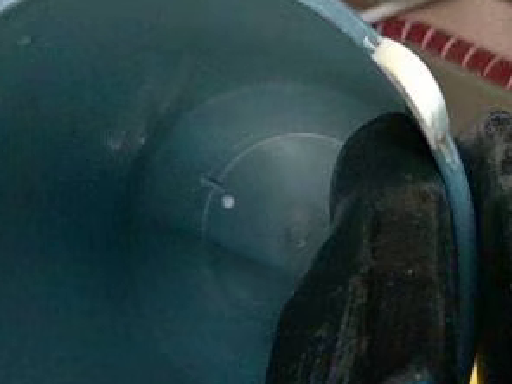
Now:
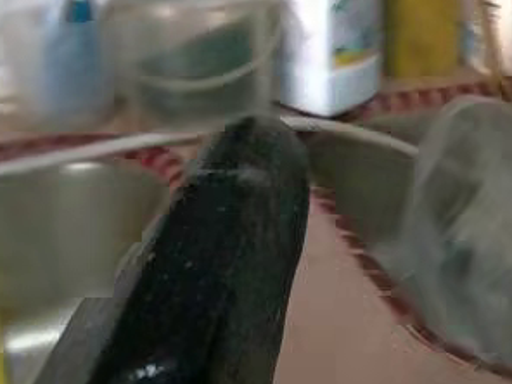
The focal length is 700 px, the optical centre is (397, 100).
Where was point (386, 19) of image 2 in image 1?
out of view
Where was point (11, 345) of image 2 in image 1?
hidden
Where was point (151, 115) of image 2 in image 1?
out of view
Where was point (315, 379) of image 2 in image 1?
out of view
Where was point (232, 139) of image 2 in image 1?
on the gripper
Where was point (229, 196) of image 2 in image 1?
on the gripper
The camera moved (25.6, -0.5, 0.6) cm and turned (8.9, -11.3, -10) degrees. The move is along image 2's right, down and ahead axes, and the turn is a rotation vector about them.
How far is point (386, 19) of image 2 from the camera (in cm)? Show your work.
In image 1: out of view, so can't triangulate
Depth by eye ≈ 61.3 cm
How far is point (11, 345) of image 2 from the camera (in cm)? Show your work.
In image 1: hidden, so can't triangulate
Depth by eye ≈ 48.3 cm
